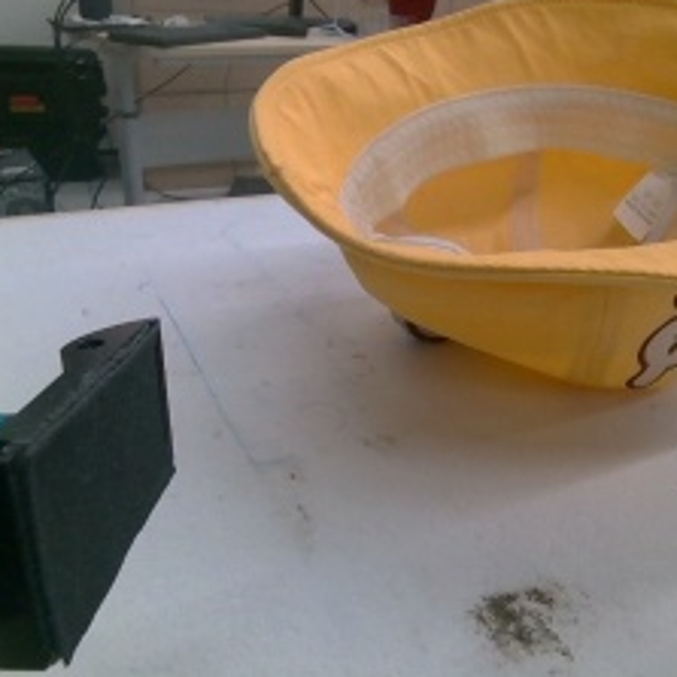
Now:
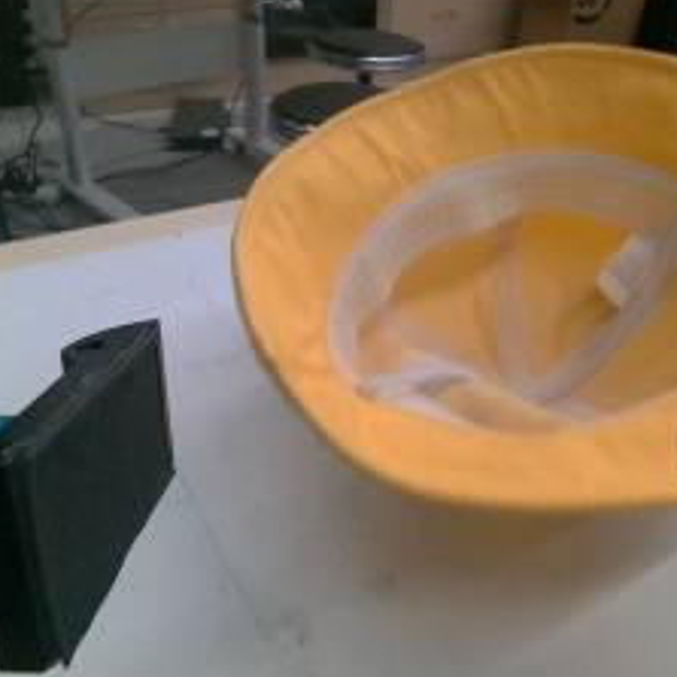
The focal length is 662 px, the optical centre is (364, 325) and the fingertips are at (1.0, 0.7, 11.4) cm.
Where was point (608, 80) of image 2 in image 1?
[621, 19]
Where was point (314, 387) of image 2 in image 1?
[327, 213]
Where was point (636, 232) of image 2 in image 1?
[653, 169]
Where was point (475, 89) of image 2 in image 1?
[493, 27]
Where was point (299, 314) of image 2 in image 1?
[313, 169]
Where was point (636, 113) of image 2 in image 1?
[648, 49]
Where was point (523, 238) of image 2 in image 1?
[544, 182]
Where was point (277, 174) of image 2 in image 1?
[301, 68]
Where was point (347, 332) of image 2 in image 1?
[362, 217]
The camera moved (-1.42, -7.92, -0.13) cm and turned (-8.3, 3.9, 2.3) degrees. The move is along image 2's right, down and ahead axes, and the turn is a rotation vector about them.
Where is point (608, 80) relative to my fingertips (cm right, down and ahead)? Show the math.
In image 1: (621, 19)
Lens distortion: small
With the camera's turn undone = (621, 19) rotated by (8.3, -3.9, -2.3) degrees = (574, -107)
Parallax in y = -107 − 80 = -187 px
Pixels from centre = -107 − 325 = -432 px
Depth = (focal length × move down − pixels from centre × move ahead) ÷ parallax = (662 × (-7.92) − (-432) × (-0.13)) ÷ (-187) = (-5243.04 − 56.16) ÷ (-187) = -5299.2 ÷ (-187) = 28.3 cm
Right of the camera = (x − centre x) × depth ÷ focal length = (608 − 364) × 28.3 ÷ 662 = 10.4 cm
Down from the camera = (y − centre y) × depth ÷ focal length = (80 − 325) × 28.3 ÷ 662 = -10.5 cm
From the fingertips = (right, down, depth) − fingertips = (10.4, -10.5, 28.3) − (1.0, 0.7, 11.4) = (9.4, -11.2, 16.9) cm
Between the fingers? no
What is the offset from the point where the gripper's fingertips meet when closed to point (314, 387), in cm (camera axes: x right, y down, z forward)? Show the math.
In image 1: (327, 213)
Lens distortion: small
With the camera's turn undone = (327, 213) rotated by (8.3, -3.9, -2.3) degrees = (273, 113)
Parallax in y = 113 − 387 = -274 px
Pixels from centre = 113 − 325 = -212 px
Depth = (focal length × move down − pixels from centre × move ahead) ÷ parallax = (662 × (-7.92) − (-212) × (-0.13)) ÷ (-274) = (-5243.04 − 27.56) ÷ (-274) = -5270.6 ÷ (-274) = 19.2 cm
Right of the camera = (x − centre x) × depth ÷ focal length = (314 − 364) × 19.2 ÷ 662 = -1.5 cm
Down from the camera = (y − centre y) × depth ÷ focal length = (387 − 325) × 19.2 ÷ 662 = 1.8 cm
From the fingertips = (right, down, depth) − fingertips = (-1.5, 1.8, 19.2) − (1.0, 0.7, 11.4) = (-2.5, 1.1, 7.8) cm
Between the fingers? no
